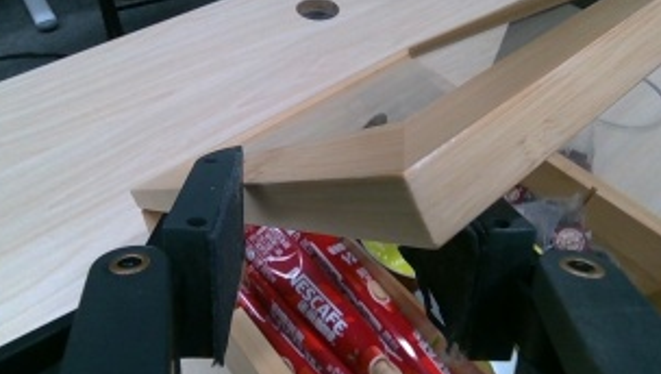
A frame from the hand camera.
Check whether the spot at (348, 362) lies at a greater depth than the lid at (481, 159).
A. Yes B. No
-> A. Yes
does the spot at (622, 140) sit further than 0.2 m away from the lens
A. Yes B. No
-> A. Yes
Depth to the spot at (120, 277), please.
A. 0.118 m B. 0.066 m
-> B. 0.066 m
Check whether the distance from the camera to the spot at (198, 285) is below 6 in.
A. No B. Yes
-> B. Yes
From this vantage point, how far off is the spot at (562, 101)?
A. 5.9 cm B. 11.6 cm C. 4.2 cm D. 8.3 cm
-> D. 8.3 cm
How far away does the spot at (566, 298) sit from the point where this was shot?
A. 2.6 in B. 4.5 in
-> A. 2.6 in
